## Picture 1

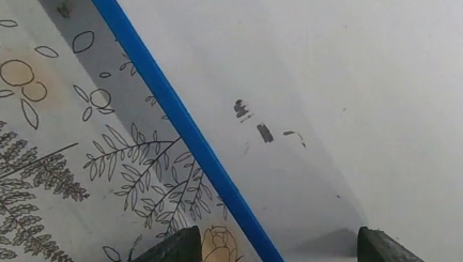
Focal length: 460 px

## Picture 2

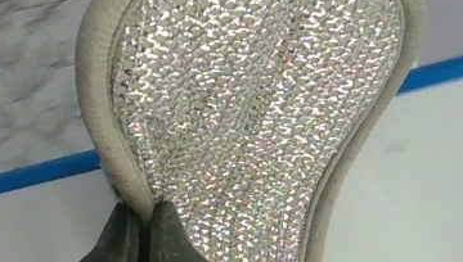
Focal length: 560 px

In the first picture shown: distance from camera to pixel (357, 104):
0.144 metres
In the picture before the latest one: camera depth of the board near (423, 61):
0.144 metres
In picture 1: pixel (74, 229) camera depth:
0.131 metres
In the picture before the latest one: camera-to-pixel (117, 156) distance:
0.147 metres
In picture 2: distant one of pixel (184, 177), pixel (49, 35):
pixel (49, 35)
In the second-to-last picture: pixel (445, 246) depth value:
0.153 metres
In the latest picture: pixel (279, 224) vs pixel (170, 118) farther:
pixel (279, 224)
